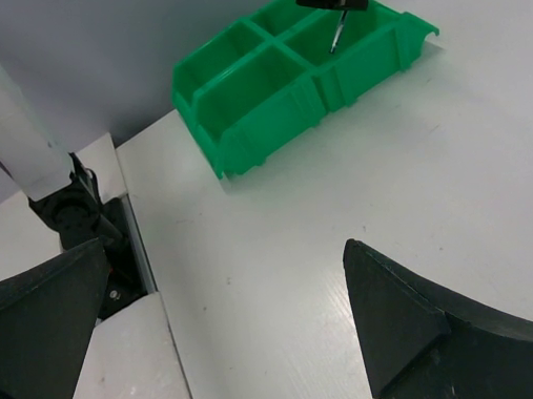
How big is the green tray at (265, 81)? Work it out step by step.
Physical size ≈ 33.4 cm
Edges: (190, 130), (382, 5)
Size in pixels = √((382 − 190)² + (130 − 5)²) = 229 px
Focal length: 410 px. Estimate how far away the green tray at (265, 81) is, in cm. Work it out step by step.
Distance from the camera = focal length × physical size / size in pixels = 410 × 33.4 / 229 = 59.8 cm
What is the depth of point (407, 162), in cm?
46.4
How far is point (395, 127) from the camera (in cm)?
50.3
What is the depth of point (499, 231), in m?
0.374
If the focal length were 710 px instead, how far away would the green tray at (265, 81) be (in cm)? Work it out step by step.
Distance from the camera = focal length × physical size / size in pixels = 710 × 33.4 / 229 = 103.6 cm
